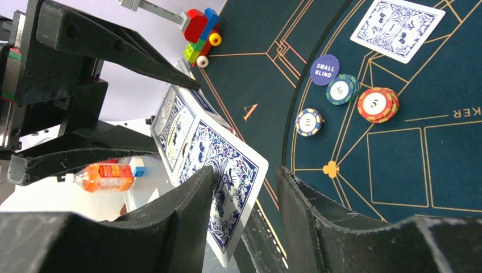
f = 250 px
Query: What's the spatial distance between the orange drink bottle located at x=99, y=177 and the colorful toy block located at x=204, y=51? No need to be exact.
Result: 0.53 metres
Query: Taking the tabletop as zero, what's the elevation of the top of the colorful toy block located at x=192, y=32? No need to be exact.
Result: 0.08 metres
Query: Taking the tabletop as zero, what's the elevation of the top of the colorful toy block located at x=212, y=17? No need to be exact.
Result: 0.05 metres
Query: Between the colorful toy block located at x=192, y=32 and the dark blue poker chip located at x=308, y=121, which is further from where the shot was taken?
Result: The colorful toy block
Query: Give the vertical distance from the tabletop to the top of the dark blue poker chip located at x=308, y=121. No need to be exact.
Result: 0.02 metres
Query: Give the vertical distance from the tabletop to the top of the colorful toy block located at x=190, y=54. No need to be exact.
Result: 0.05 metres
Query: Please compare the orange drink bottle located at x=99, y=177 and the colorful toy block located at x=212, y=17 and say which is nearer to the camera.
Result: The colorful toy block
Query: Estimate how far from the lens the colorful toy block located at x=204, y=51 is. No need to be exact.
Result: 0.61 metres
